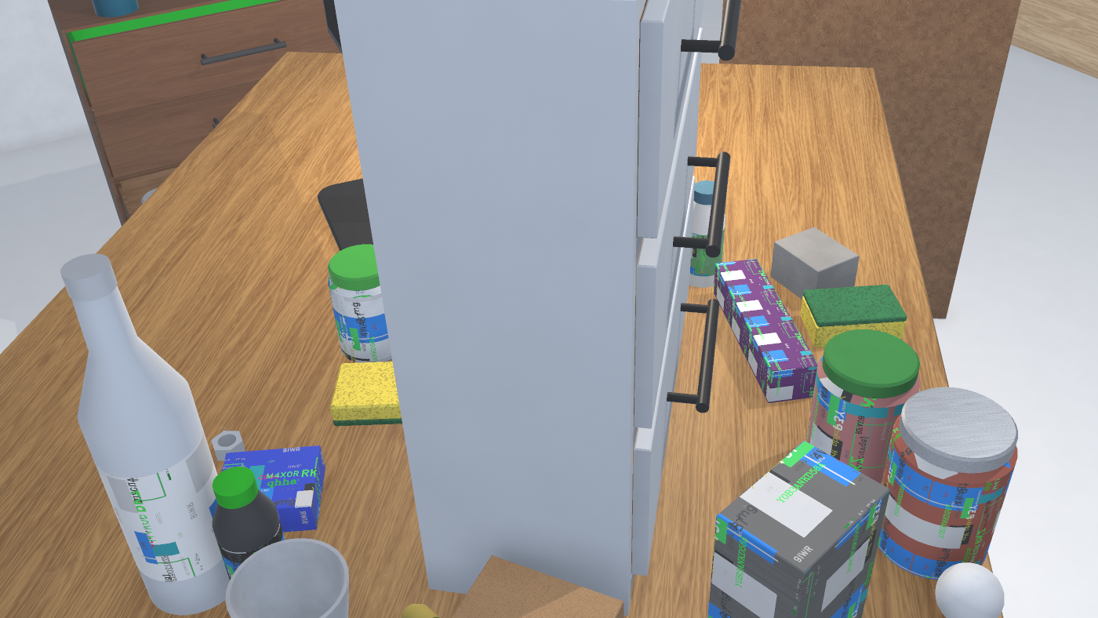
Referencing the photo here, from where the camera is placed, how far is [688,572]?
0.815 meters

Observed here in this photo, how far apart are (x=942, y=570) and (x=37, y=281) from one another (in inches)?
90.99

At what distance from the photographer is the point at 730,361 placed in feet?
3.370

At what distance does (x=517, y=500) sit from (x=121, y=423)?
0.274 metres

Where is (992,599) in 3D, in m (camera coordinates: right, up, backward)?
(0.319, -0.209, -0.736)

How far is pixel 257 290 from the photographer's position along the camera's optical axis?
1.162 metres

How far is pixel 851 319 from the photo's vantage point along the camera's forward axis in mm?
1022

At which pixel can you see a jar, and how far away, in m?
[946,479], 0.735 m

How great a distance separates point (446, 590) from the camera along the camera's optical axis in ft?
2.651

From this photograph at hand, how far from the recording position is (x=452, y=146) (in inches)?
22.53

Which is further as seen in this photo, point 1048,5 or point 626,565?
point 1048,5

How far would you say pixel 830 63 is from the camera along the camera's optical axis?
6.348 ft

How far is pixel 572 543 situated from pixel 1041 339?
1.747 m

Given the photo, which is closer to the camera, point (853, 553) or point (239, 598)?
point (853, 553)

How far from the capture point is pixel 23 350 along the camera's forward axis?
1087mm

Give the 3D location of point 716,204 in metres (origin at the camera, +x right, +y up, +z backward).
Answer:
(0.131, 0.082, -0.801)

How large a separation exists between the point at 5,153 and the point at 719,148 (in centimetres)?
250.0

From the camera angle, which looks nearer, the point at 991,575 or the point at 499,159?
the point at 499,159

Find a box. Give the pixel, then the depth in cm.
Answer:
(812,263), 108.1 cm
